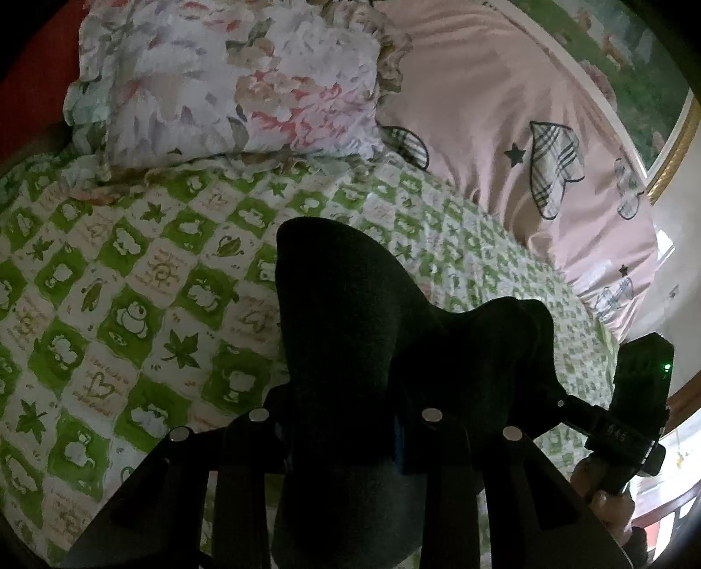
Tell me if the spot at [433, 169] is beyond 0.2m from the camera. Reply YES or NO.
YES

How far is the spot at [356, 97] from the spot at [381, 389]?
0.361m

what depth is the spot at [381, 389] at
0.099m

